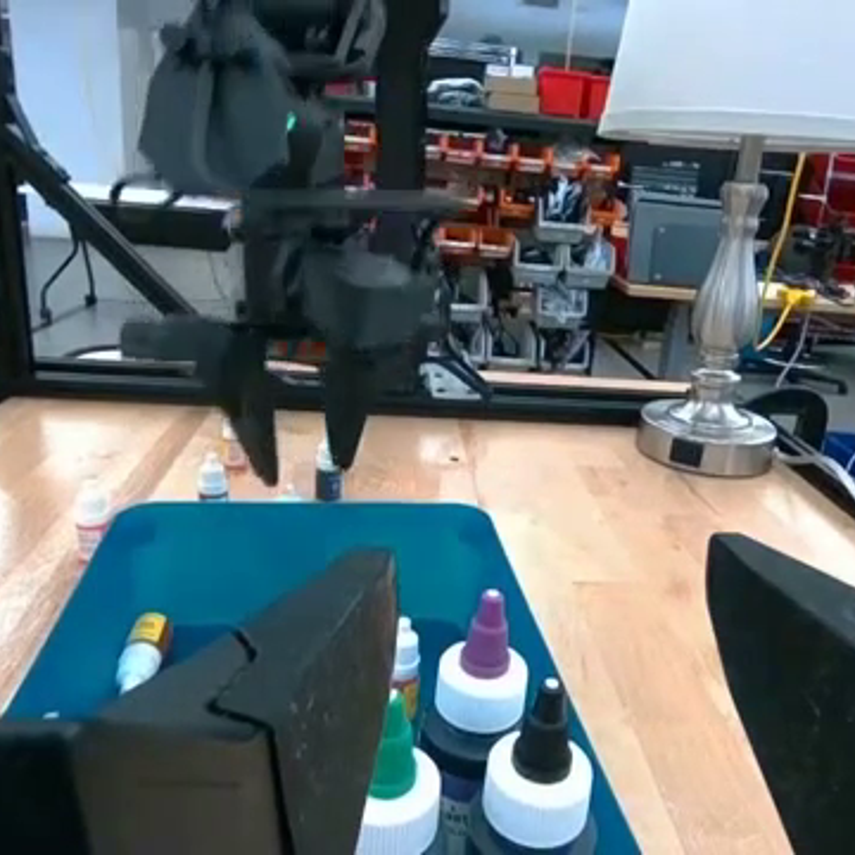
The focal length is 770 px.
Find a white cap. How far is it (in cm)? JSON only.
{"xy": [533, 811], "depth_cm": 18.9}
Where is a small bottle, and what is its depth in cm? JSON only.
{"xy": [131, 661], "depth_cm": 34.9}
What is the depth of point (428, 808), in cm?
18.4
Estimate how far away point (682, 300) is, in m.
2.24
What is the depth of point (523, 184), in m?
2.24
